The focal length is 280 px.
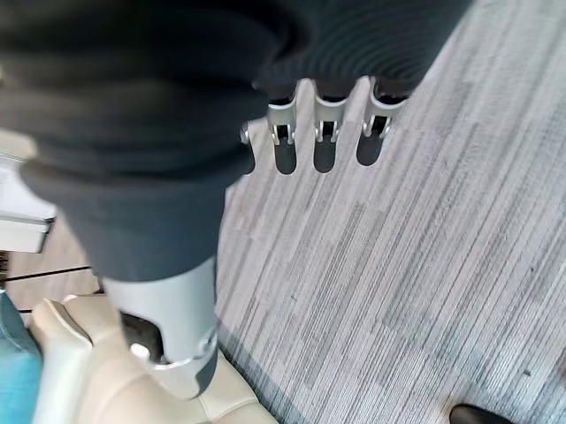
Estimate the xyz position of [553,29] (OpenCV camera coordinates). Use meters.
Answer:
(0.494, -0.344, 0.470)

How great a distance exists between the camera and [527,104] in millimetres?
486

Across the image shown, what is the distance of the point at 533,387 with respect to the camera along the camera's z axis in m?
0.449

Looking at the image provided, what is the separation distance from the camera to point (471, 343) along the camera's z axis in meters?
0.513

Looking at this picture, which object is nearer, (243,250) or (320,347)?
(320,347)

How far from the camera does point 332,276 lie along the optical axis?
0.706 m

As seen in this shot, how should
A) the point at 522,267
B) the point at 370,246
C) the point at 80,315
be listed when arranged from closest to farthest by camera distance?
the point at 522,267 → the point at 370,246 → the point at 80,315

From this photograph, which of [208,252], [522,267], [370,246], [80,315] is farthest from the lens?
[80,315]

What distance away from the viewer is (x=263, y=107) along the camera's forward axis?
6.4cm

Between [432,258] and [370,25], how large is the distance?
602 millimetres

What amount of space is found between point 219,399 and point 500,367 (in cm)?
61.0

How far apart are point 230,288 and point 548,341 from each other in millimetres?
778

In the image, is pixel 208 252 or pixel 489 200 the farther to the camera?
pixel 489 200

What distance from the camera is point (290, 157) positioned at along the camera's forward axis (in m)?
0.168

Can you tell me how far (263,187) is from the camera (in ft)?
2.982

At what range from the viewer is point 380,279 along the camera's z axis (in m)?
0.626

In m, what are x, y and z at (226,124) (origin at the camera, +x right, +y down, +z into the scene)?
(-0.008, -0.020, 0.054)

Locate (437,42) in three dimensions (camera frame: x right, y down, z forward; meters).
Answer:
(0.037, -0.041, 0.062)

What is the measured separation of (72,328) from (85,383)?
0.161 meters

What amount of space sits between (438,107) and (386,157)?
135 millimetres

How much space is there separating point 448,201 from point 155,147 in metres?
0.628

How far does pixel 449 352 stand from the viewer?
0.532 metres
